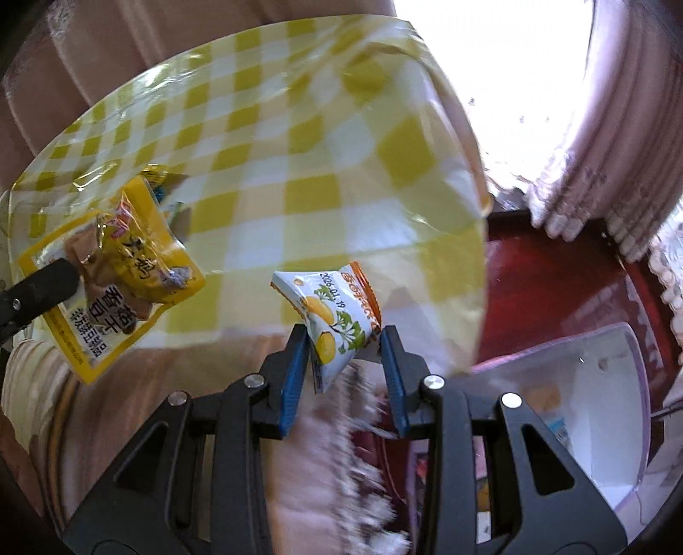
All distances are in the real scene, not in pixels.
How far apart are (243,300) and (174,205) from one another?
157 mm

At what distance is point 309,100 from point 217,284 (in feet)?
0.903

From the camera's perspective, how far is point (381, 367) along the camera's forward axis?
167 mm

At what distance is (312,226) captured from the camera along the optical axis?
0.784ft

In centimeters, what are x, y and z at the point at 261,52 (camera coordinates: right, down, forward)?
(-16.3, -42.0, 37.0)

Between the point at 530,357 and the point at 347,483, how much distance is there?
0.186 m

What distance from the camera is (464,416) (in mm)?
62

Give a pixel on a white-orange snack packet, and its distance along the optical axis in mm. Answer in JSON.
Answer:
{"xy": [333, 316], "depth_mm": 116}

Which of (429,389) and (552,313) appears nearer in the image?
(429,389)

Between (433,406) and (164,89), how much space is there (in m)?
0.681

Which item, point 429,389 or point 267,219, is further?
point 267,219

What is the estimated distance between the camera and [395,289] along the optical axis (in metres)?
0.198

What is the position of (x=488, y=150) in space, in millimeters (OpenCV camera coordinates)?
(526, -423, 790)

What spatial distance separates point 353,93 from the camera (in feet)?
0.829

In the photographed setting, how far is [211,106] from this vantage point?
1.259ft

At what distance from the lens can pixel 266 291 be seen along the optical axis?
8.11 inches

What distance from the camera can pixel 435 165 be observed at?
0.657 ft
